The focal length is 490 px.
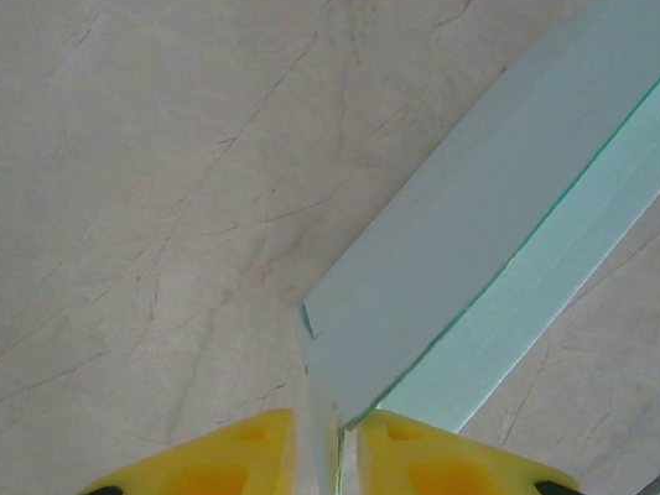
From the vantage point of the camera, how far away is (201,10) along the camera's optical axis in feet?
0.713

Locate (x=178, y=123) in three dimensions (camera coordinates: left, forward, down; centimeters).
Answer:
(6.8, 21.8, -5.6)

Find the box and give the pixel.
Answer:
(478, 224)

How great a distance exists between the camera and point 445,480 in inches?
2.81

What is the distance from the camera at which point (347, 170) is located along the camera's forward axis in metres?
0.223

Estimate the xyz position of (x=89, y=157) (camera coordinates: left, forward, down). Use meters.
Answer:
(0.108, 0.216, -0.040)

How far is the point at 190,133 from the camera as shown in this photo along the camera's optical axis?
21.9cm

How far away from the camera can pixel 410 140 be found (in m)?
0.225

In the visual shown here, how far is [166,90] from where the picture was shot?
217 millimetres

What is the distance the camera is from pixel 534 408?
232 mm

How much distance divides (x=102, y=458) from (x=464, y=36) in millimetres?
257

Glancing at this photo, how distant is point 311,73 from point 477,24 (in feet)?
0.264

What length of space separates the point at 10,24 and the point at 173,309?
0.147m

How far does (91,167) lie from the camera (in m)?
0.216

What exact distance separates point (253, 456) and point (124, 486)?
18 millimetres
